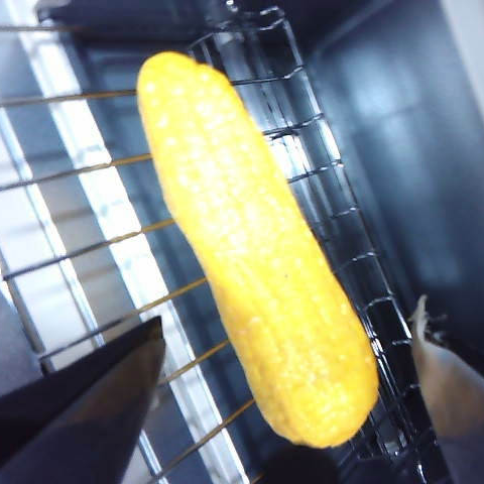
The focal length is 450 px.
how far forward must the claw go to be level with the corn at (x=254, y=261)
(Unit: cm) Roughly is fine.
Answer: That'd be 1 centimetre.
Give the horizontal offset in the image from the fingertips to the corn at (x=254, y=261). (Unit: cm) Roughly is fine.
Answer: Just about 1 centimetre left.
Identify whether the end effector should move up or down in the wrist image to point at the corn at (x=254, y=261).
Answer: Go up to aim at the corn at (x=254, y=261).
